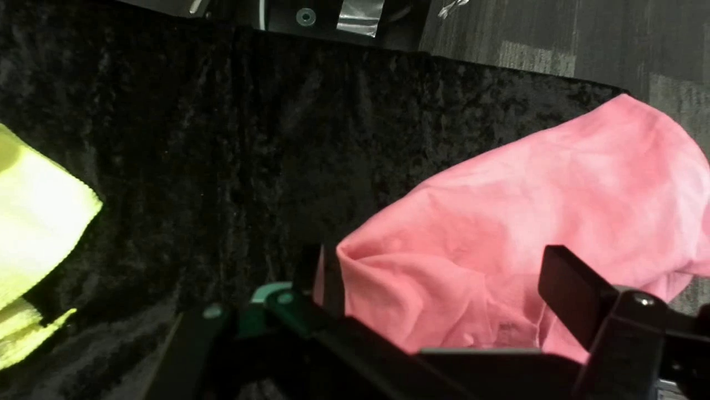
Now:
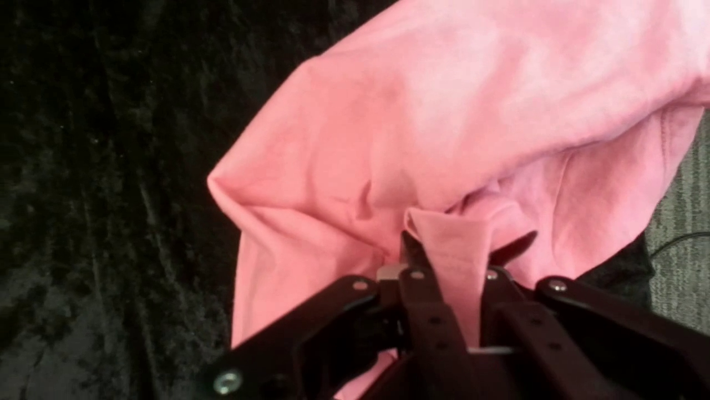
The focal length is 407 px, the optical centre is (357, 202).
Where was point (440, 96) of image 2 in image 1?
[516, 243]
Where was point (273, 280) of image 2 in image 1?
hidden
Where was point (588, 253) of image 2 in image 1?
hidden
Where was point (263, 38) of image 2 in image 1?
[372, 158]
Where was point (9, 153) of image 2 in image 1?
[154, 208]
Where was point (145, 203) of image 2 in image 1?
[262, 269]
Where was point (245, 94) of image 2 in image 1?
[353, 198]
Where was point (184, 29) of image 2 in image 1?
[313, 138]
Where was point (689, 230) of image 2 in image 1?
hidden
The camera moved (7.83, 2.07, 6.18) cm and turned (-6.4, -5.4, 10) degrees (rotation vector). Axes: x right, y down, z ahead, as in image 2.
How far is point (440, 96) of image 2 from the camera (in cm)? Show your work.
Match in image 1: (516, 243)
Lens distortion: small
With the camera's turn undone = (516, 243) rotated by (6.4, 5.4, -10) degrees = (563, 166)
Parallax in x = 563 - 440 = 123 px
Pixels from centre = 563 - 357 = 206 px
Depth = (focal length * move right - pixels from centre * move ahead) / parallax = (407 * 7.83 - 206 * 6.18) / 123 = (3186.81 - 1273.08) / 123 = 1913.73 / 123 = 15.6 cm
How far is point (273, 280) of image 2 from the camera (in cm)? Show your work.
Match in image 1: hidden, so can't triangulate
Estimated depth: about 16.6 cm
